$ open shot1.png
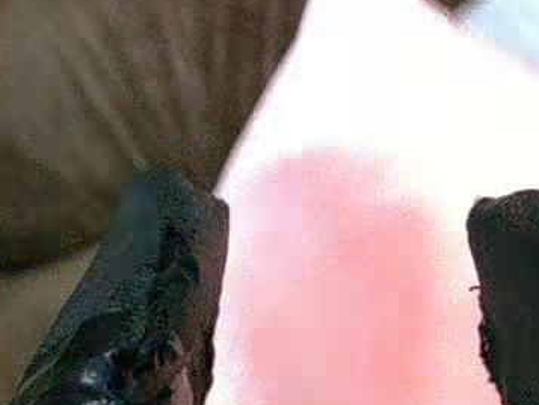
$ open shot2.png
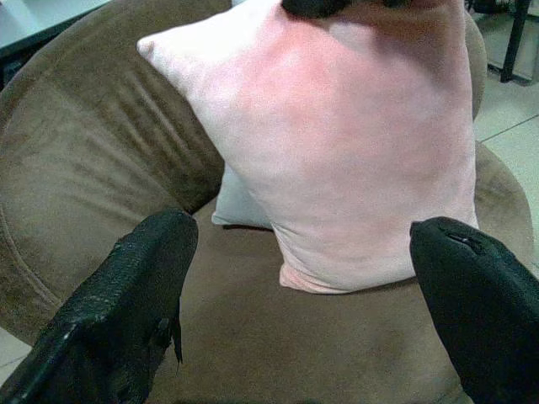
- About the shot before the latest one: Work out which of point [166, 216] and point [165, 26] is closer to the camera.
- point [166, 216]
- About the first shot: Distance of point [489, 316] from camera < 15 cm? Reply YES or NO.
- YES
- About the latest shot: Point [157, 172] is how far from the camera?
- 63.3 cm
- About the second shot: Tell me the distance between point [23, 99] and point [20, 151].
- 9.4 cm
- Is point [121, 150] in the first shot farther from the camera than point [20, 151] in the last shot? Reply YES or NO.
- YES
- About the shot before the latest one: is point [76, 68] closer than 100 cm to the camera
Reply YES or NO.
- YES
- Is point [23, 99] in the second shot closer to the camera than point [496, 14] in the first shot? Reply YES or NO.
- NO
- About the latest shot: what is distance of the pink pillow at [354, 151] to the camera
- 33.7 cm
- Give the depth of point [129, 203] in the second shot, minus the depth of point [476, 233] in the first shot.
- 49.6 cm
